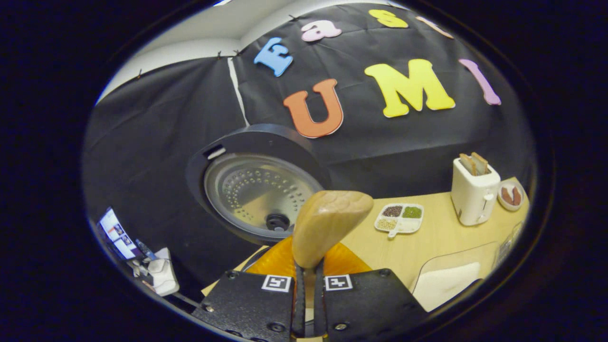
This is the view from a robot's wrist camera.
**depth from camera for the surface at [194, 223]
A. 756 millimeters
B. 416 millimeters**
A

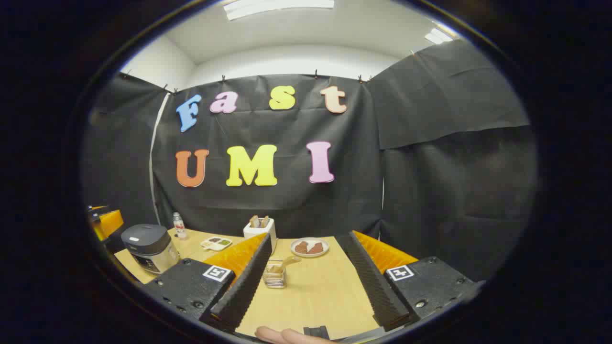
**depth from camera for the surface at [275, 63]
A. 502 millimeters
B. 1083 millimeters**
B

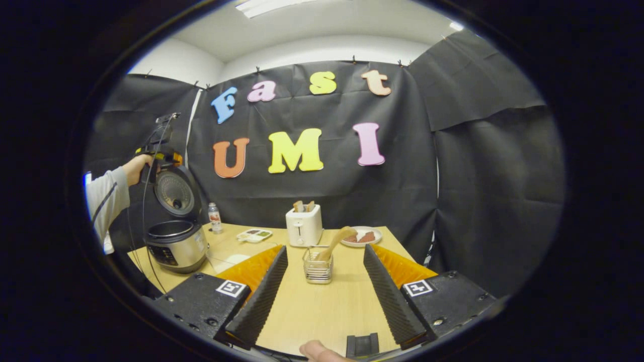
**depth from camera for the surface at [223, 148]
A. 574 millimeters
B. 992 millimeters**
B

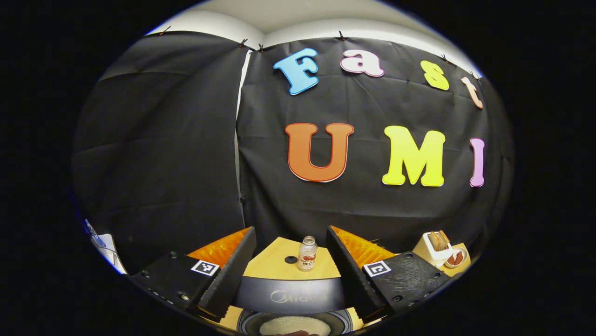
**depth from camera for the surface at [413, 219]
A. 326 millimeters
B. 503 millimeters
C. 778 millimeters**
B

